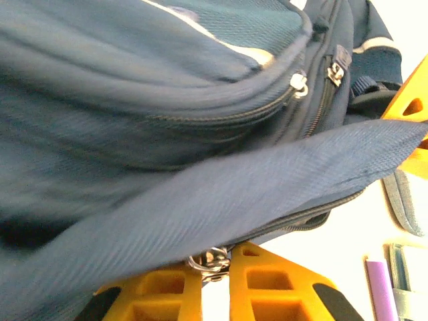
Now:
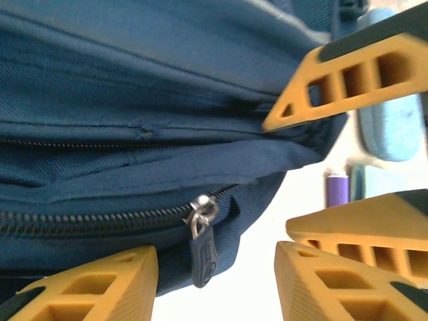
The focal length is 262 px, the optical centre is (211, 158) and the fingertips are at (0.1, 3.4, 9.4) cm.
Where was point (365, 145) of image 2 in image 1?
[399, 223]
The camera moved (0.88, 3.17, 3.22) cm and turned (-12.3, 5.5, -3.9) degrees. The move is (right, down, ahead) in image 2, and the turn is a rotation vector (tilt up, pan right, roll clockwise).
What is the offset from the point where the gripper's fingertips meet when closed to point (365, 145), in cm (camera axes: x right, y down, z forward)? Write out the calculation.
In image 1: (399, 223)
Lens distortion: small
Corrected for the turn = (399, 223) rotated by (12.3, -5.5, 3.9) degrees = (356, 174)
Disparity in y = 174 − 145 = 29 px
Pixels from centre = 174 − 158 = 16 px
Depth = (focal length × move down − pixels from centre × move ahead) ÷ disparity = (262 × 3.17 − 16 × 3.22) ÷ 29 = (830.54 − 51.52) ÷ 29 = 779.02 ÷ 29 = 26.9 cm
Right of the camera ≈ 16.0 cm
Down from the camera ≈ -1.4 cm
From the fingertips = (right, down, depth) − fingertips = (16.0, -1.4, 26.9) − (0.1, 3.4, 9.4) = (15.9, -4.8, 17.5) cm
Between the fingers? no
